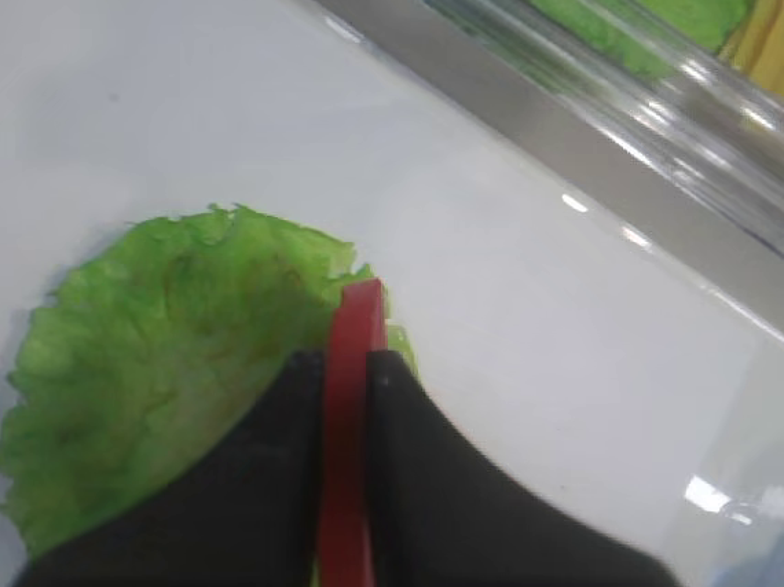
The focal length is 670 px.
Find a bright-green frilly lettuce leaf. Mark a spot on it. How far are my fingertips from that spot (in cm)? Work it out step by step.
Where the fingertips would meet: at (345, 403), depth: about 12.2 cm
Bright-green frilly lettuce leaf: at (171, 369), depth: about 18.5 cm
Ahead = object depth - fingertip depth = 18.5 - 12.2 = 6.3 cm
Right of the fingertips: about -4.8 cm
Down from the fingertips: about 0.3 cm
Total distance = sqrt(ahead^2 + right^2 + down^2) = sqrt(6.3^2 + (-4.8)^2 + 0.3^2) = 7.9 cm
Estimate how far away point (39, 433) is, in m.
0.18
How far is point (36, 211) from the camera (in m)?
0.20
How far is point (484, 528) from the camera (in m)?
0.06
